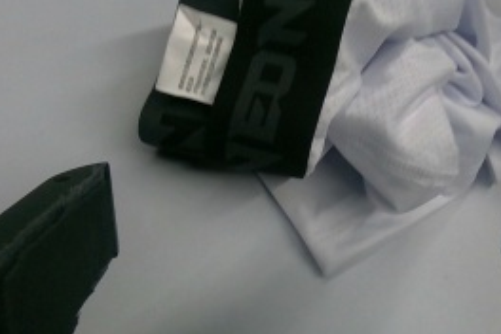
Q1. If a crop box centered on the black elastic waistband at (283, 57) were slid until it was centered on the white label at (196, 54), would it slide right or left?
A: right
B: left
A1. B

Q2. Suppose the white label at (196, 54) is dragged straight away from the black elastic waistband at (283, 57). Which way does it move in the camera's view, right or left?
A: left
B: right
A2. A

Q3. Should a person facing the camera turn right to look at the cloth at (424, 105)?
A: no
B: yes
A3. A

